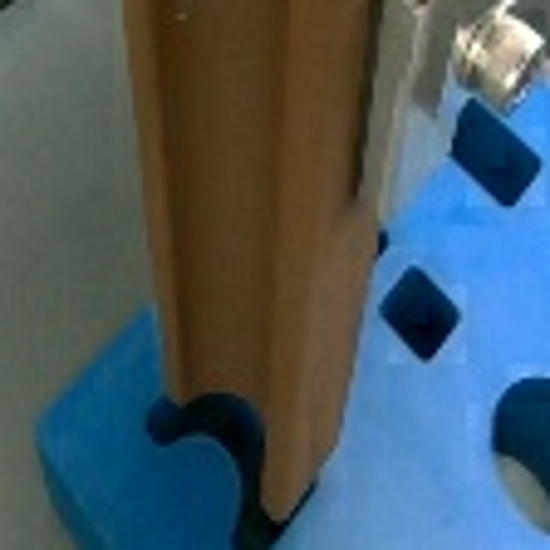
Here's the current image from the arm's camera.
Input: Could you estimate how far the spot at pixel (x=252, y=184) is from the camera, in metres? Leave out the unit.
Output: 0.162
Input: What is the distance between the camera and the spot at pixel (x=370, y=370), in metres? Leave out the unit.
Output: 0.262
Input: Estimate how far the spot at pixel (x=252, y=184) lies from the spot at pixel (x=547, y=208) in the physical scene. Give it in metres. Leave out the unit.
Output: 0.177
Input: So how far away from us is the spot at pixel (x=513, y=277) in this picture, in metres? Leave out the unit.
Output: 0.284
Input: How distant is the spot at pixel (x=370, y=370) from the spot at pixel (x=184, y=331), in metres? Leave out the unit.
Output: 0.083
Input: How far back from the lens is the spot at pixel (x=547, y=208), in metres? Leave out the unit.
Output: 0.300
